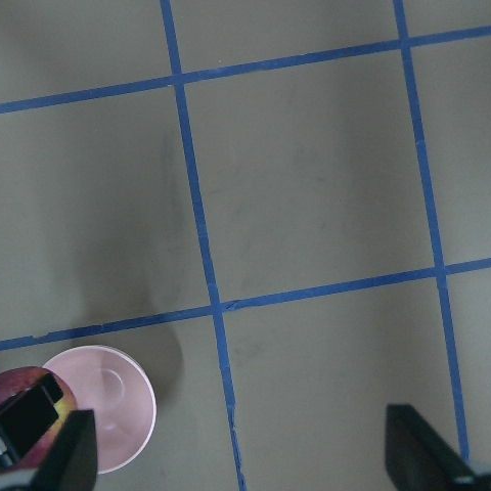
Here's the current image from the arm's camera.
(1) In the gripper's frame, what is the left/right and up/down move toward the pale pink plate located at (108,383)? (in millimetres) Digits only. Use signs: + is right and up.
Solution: (-111, -116)
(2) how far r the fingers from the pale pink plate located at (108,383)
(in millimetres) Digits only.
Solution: 354
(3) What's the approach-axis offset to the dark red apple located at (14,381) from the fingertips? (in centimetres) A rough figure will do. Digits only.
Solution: 19
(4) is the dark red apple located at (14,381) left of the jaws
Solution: yes
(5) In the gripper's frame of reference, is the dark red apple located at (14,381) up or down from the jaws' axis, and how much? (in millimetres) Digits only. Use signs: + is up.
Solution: -64
